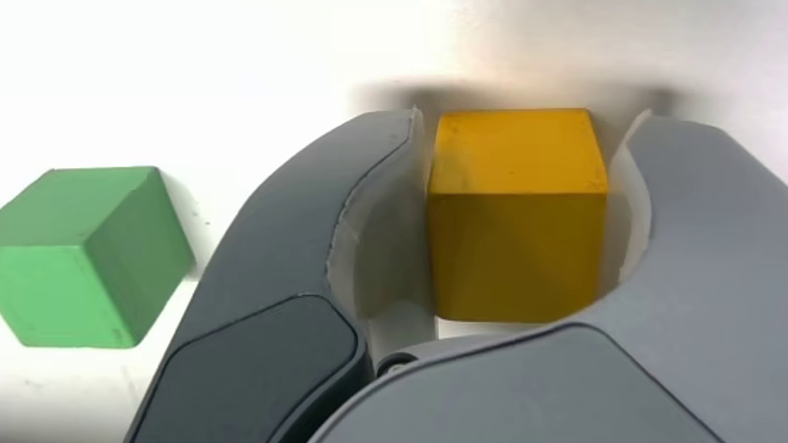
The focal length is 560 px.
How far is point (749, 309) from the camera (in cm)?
6.3
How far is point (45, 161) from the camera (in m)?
0.182
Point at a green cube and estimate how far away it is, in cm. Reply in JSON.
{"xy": [78, 253], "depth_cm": 14.8}
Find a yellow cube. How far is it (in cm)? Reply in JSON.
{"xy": [516, 213], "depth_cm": 11.7}
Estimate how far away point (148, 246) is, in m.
0.173
